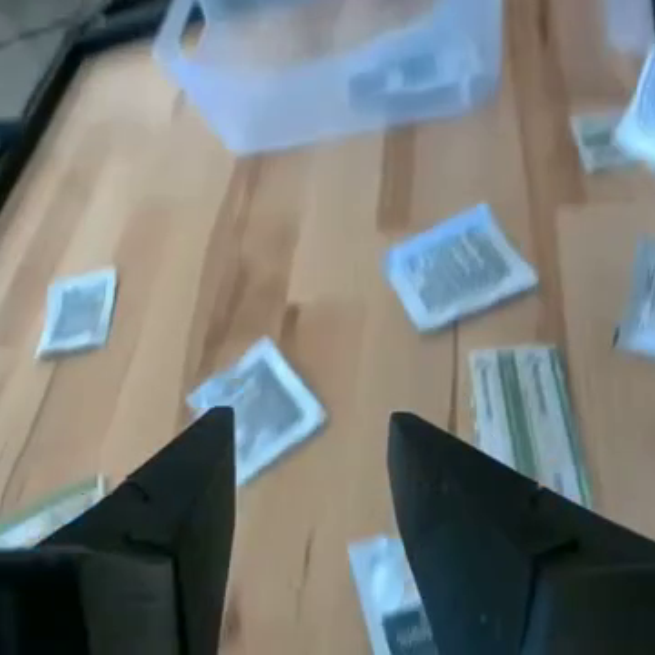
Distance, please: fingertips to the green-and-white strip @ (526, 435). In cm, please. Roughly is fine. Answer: 15
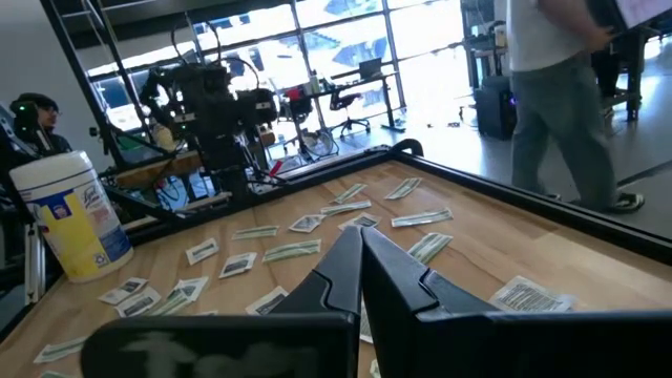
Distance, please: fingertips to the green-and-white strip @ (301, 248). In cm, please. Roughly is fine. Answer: 42
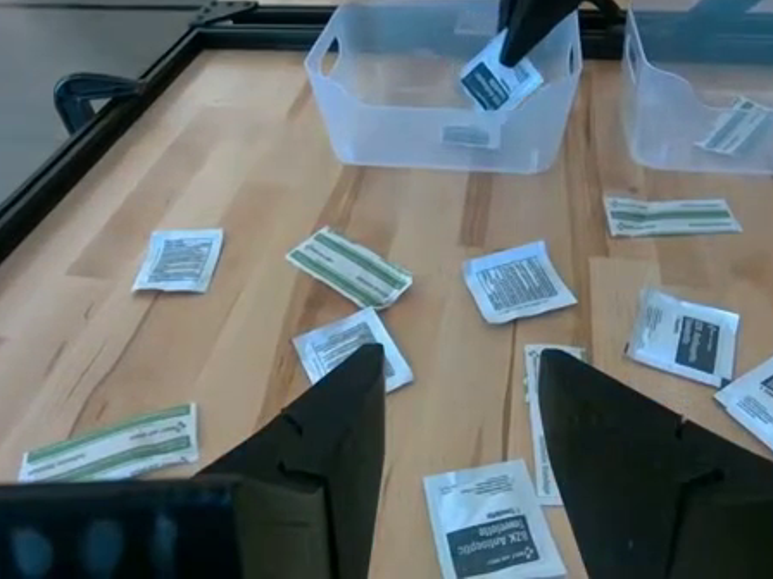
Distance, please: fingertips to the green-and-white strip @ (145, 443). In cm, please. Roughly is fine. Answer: 24
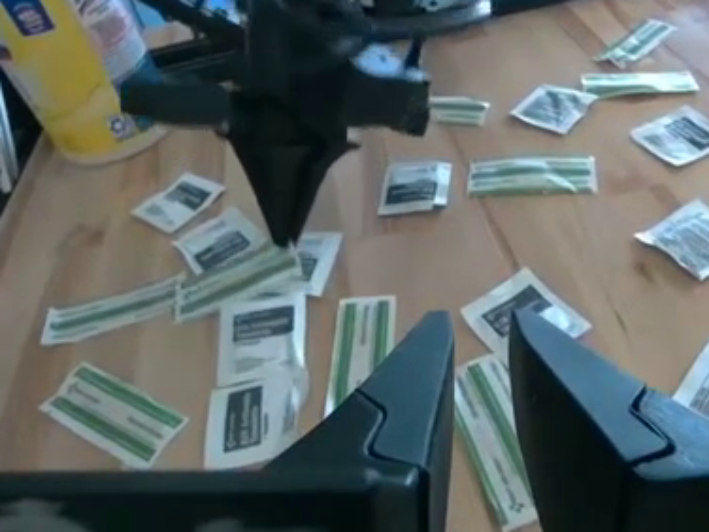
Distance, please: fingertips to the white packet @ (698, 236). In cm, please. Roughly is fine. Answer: 31
